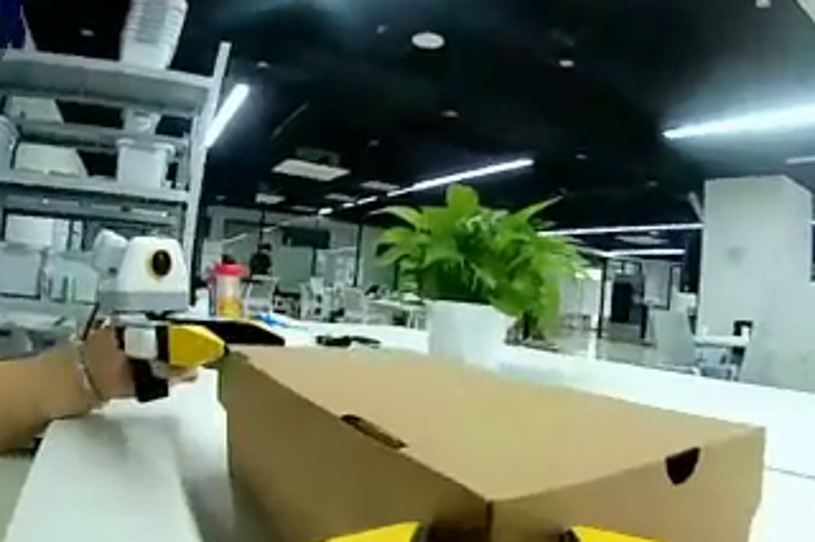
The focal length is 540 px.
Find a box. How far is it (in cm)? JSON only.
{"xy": [347, 444], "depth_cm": 18.0}
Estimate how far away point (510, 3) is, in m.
2.834
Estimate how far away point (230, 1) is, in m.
2.844
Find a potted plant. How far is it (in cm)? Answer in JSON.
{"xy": [485, 265], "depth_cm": 89.6}
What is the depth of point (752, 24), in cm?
252.0
